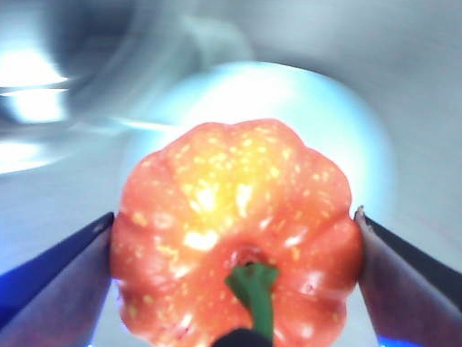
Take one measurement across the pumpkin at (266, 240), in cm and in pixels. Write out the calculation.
Real size ≈ 7.2 cm
Endpoints: (111, 240), (360, 240)
Size in the image = 360 - 111 = 249 px
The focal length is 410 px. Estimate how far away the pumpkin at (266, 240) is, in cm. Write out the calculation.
Depth = focal length × real size / size in the image = 410 × 7.2 / 249 = 11.9 cm
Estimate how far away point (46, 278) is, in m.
0.093
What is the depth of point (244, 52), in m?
0.351
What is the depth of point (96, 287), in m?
0.118
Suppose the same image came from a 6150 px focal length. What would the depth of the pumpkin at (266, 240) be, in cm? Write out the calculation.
Depth = focal length × real size / size in the image = 6150 × 7.2 / 249 = 177.8 cm
